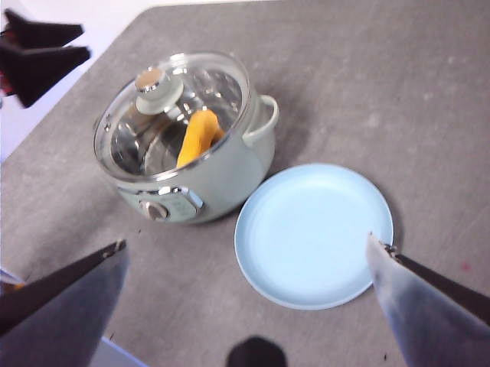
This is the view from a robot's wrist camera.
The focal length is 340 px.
[request] If the robot picked up the lid at 215,85 and carried it over to the steamer at 223,176, would it move up or down in the image?
[reply] down
[request] Is the steamer at 223,176 too wide for the jaws at an opening of 300 millimeters?
[reply] No
